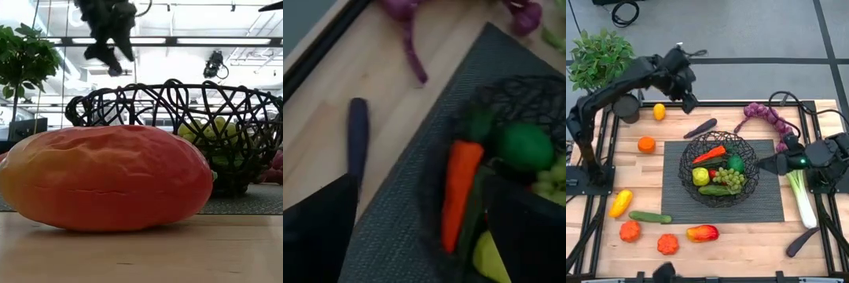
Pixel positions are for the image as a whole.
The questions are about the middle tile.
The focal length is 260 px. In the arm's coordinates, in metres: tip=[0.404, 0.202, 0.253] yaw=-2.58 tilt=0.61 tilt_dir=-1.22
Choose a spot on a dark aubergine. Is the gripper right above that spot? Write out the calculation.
Dark aubergine: at (357, 135)
Spot straight below the gripper: (381, 201)
Error right in the image ≈ -0.035 m
Error up in the image ≈ 0.083 m
Image right, in the arm's axes = (cos(yaw), sin(yaw)) = (cos(-2.58), sin(-2.58)) = (-0.846, -0.533)
Image up, in the arm's axes = (-sin(yaw), cos(yaw)) = (0.533, -0.846)
Move = error right · image right + error up · image up = -0.035 · (-0.846, -0.533) + 0.083 · (0.533, -0.846) = (0.074, -0.052) m
Target = tip + move = (0.404, 0.202) + (0.074, -0.052) = (0.478, 0.150) m
Distance to move = √(0.074² + (-0.052)²) = 0.090 m
Lined up (within 0.02 m)? 0.090 ≥ 0.02, so no
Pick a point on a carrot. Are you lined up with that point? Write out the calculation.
Carrot: at (459, 187)
Spot straight below the gripper: (381, 201)
Error right in the image ≈ 0.096 m
Error up in the image ≈ 0.015 m
Image right, in the arm's axes = (cos(yaw), sin(yaw)) = (cos(-2.58), sin(-2.58)) = (-0.846, -0.533)
Image up, in the arm's axes = (-sin(yaw), cos(yaw)) = (0.533, -0.846)
Move = error right · image right + error up · image up = 0.096 · (-0.846, -0.533) + 0.015 · (0.533, -0.846) = (-0.073, -0.064) m
Target = tip + move = (0.404, 0.202) + (-0.073, -0.064) = (0.331, 0.138) m
Distance to move = √((-0.073)² + (-0.064)²) = 0.097 m
Lined up (within 0.02 m)? 0.097 ≥ 0.02, so no
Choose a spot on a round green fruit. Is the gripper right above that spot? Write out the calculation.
Round green fruit: at (525, 145)
Spot straight below the gripper: (381, 201)
Error right in the image ≈ 0.182 m
Error up in the image ≈ 0.069 m
Image right, in the arm's axes = (cos(yaw), sin(yaw)) = (cos(-2.58), sin(-2.58)) = (-0.846, -0.533)
Image up, in the arm's axes = (-sin(yaw), cos(yaw)) = (0.533, -0.846)
Move = error right · image right + error up · image up = 0.182 · (-0.846, -0.533) + 0.069 · (0.533, -0.846) = (-0.117, -0.155) m
Target = tip + move = (0.404, 0.202) + (-0.117, -0.155) = (0.287, 0.047) m
Distance to move = √((-0.117)² + (-0.155)²) = 0.194 m
Lined up (within 0.02 m)? 0.194 ≥ 0.02, so no
